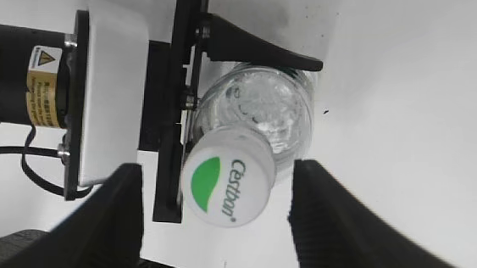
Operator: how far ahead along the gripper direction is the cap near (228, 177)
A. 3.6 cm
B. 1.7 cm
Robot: B
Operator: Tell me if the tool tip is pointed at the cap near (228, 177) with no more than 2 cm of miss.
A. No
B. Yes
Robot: B
